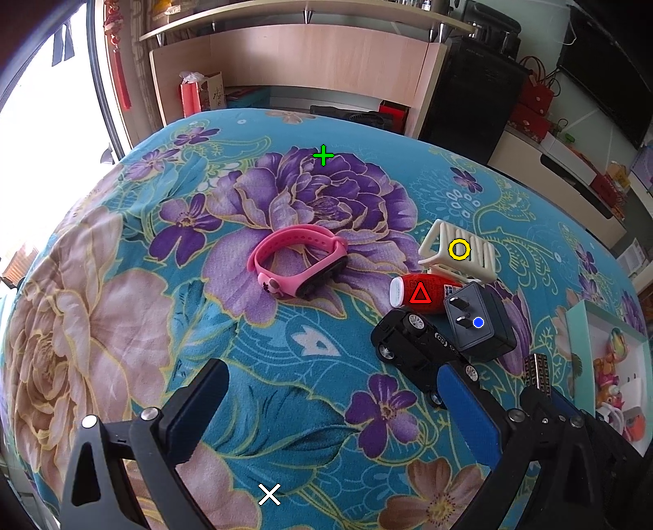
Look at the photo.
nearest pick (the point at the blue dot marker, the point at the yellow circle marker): The point at the blue dot marker
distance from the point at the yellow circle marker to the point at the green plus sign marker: 18.8 cm
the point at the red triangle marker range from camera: 15.3 cm
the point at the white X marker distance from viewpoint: 9.8 cm
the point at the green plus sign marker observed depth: 25.3 cm
